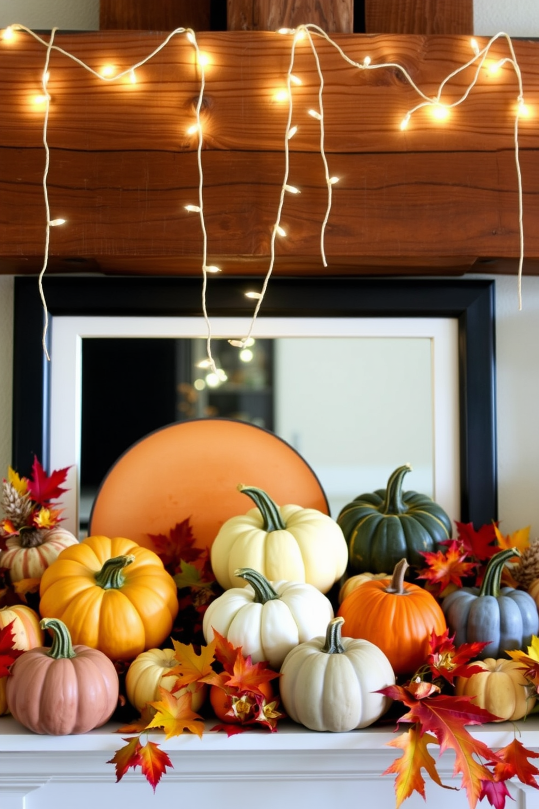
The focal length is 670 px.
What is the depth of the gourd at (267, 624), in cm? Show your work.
Edge pixels: (222, 593), (323, 635)
Actual span ≈ 13.7 cm
Span in the image = √((323 - 222)² + (635 - 593)²) = 109 px
Distance = focal length · actual span / span in the image = 670 · 13.7 / 109 = 84.2 cm
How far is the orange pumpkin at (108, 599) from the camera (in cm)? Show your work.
Edge pixels: (39, 601), (178, 601)
Actual span ≈ 18.2 cm
Span in the image = 178 - 39 = 139 px
Distance = focal length · actual span / span in the image = 670 · 18.2 / 139 = 87.7 cm
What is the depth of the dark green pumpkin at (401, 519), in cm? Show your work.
Edge pixels: (350, 571), (441, 506)
Actual span ≈ 16.8 cm
Span in the image = √((441 - 350)² + (571 - 506)²) = 112 px
Distance = focal length · actual span / span in the image = 670 · 16.8 / 112 = 100.5 cm
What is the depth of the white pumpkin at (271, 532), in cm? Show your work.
Edge pixels: (210, 551), (348, 551)
Actual span ≈ 19.4 cm
Span in the image = 348 - 210 = 138 px
Distance = focal length · actual span / span in the image = 670 · 19.4 / 138 = 94.2 cm
